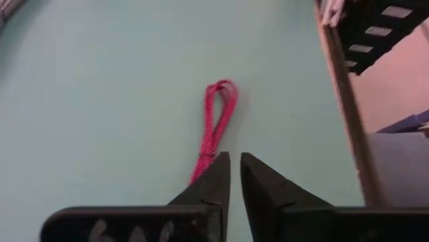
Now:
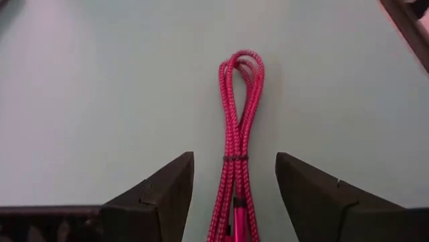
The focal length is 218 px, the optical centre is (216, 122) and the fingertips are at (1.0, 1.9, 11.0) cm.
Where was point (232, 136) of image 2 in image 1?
[207, 140]
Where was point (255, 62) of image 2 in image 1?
[232, 89]
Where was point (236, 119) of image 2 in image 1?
[212, 128]
